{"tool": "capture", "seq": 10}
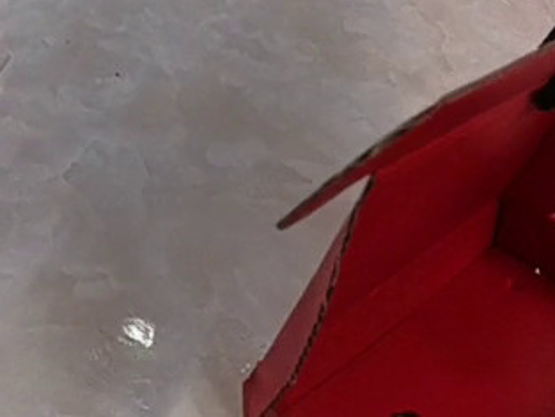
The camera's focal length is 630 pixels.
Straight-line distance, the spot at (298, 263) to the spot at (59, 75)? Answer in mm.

127

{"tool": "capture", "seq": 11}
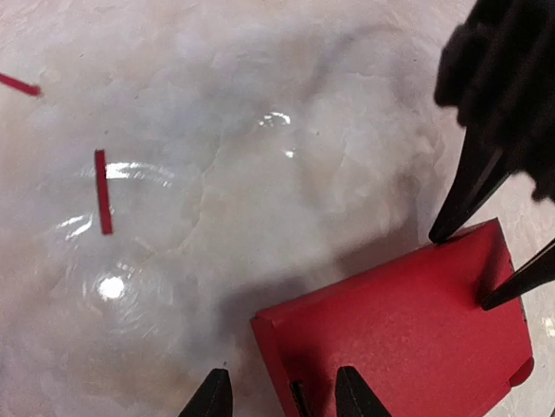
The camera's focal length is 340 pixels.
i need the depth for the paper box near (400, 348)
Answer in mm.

110

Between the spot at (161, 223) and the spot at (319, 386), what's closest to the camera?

spot at (319, 386)

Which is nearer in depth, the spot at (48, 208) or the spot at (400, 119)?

spot at (48, 208)

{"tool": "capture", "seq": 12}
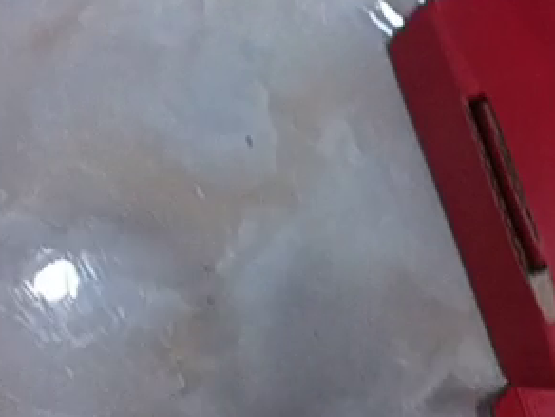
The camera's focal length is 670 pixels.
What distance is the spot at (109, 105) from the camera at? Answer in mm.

138

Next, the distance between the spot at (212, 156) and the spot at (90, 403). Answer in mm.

56

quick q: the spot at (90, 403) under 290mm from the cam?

Yes

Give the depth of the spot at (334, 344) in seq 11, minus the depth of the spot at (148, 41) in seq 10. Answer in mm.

-170

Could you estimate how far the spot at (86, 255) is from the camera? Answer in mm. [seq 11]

113

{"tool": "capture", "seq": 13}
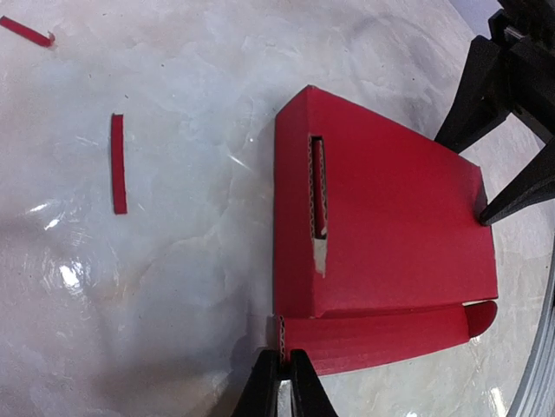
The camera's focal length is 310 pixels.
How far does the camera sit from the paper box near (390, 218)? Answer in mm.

106

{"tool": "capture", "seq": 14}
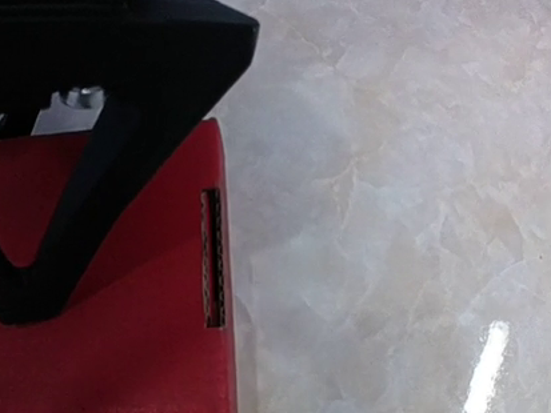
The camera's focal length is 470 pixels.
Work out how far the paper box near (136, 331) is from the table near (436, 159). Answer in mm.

111

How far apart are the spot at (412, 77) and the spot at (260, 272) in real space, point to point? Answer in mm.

96

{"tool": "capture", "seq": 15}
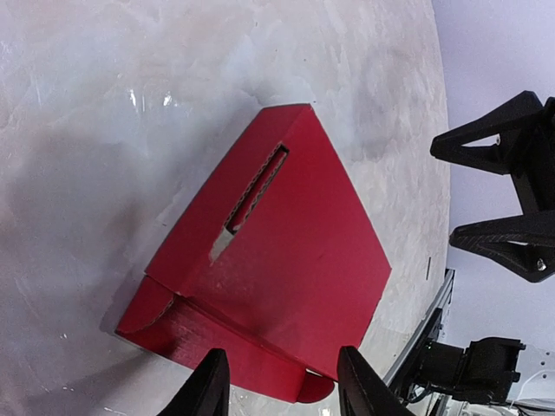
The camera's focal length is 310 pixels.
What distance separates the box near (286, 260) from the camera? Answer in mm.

106

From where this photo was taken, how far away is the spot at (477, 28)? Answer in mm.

339

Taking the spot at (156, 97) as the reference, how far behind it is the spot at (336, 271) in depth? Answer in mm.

41

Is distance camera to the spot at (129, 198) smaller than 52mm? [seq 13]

No

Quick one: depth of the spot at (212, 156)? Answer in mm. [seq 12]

139

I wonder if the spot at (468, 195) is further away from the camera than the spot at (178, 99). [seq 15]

Yes

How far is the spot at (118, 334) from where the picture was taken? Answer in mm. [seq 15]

86

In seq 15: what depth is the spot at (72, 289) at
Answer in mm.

75

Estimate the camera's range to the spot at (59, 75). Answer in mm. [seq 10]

247

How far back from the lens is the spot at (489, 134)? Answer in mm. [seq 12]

122

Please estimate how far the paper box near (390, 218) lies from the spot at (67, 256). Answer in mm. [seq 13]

109

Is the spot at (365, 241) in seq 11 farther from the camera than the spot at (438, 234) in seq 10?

No

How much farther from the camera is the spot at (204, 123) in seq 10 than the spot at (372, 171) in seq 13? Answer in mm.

140

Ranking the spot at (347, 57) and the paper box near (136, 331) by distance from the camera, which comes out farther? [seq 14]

spot at (347, 57)

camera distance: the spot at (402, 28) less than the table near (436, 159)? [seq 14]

No

